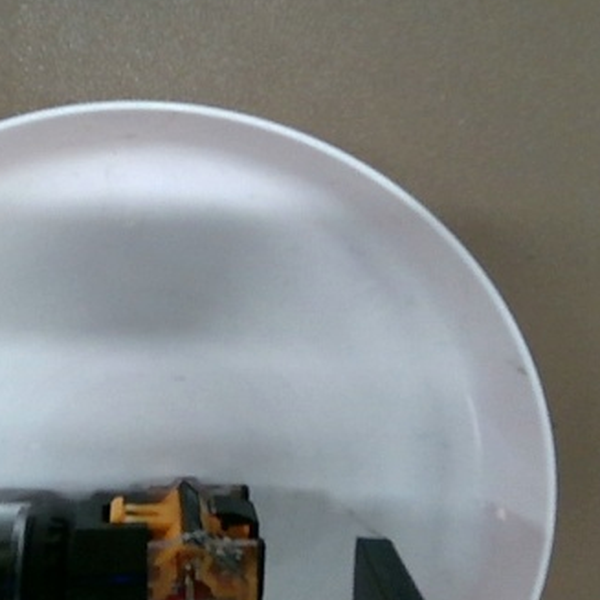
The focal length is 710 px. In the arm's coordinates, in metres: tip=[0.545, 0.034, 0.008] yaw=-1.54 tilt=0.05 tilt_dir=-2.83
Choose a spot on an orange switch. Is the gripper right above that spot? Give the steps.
Orange switch: at (158, 588)
Where the gripper would land: (152, 554)
Gap right in the image ≈ 0.002 m
Gap up in the image ≈ 0.000 m
Image right, in the arm's axes = (cos(yaw), sin(yaw)) = (cos(-1.54), sin(-1.54)) = (0.031, -1.000)
Image up, in the arm's axes = (-sin(yaw), cos(yaw)) = (1.000, 0.031)
Move = gap right · image right + gap up · image up = 0.002 · (0.031, -1.000) + 0.000 · (1.000, 0.031) = (0.000, -0.002) m
New position = tip + move = (0.545, 0.034) + (0.000, -0.002) = (0.545, 0.032) m
Length of the move = √(0.000² + (-0.002)²) = 0.002 m
Lined up (within 0.02 m)? 0.002 < 0.02, so yes
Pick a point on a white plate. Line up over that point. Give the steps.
White plate: at (140, 276)
Where the gripper would land: (152, 554)
Gap right in the image ≈ -0.002 m
Gap up in the image ≈ 0.064 m
Image right, in the arm's axes = (cos(yaw), sin(yaw)) = (cos(-1.54), sin(-1.54)) = (0.031, -1.000)
Image up, in the arm's axes = (-sin(yaw), cos(yaw)) = (1.000, 0.031)
Move = gap right · image right + gap up · image up = -0.002 · (0.031, -1.000) + 0.064 · (1.000, 0.031) = (0.064, 0.004) m
New position = tip + move = (0.545, 0.034) + (0.064, 0.004) = (0.609, 0.038) m
Length of the move = √(0.064² + 0.004²) = 0.064 m
Already lined up (within 0.02 m)? 0.064 ≥ 0.02, so no
